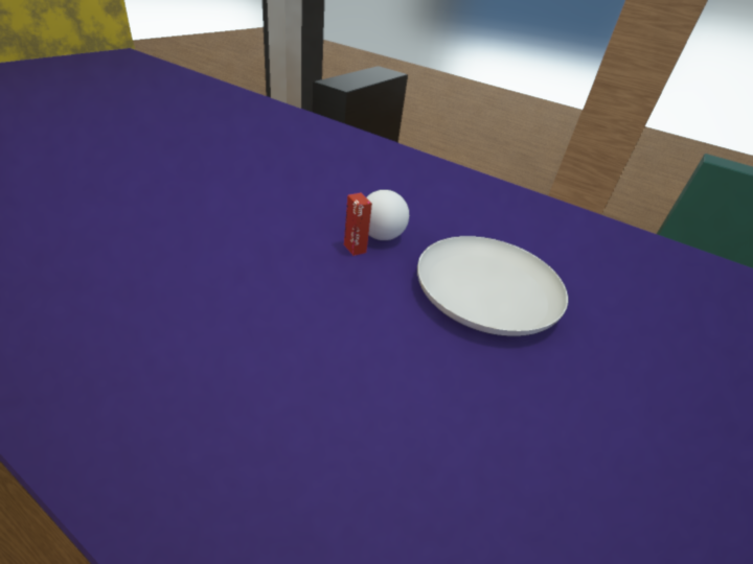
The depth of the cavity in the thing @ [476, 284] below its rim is 1.6 centimetres.
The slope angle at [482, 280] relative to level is 0 degrees.
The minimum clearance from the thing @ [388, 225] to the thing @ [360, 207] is 0.6 centimetres.
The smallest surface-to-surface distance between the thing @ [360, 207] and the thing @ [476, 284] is 6.1 centimetres.
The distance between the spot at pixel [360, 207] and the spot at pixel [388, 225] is 4.6 centimetres.
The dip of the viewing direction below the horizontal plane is 38 degrees.
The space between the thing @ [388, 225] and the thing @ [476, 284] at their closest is 3.8 centimetres.
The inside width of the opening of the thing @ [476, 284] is 14.8 centimetres.
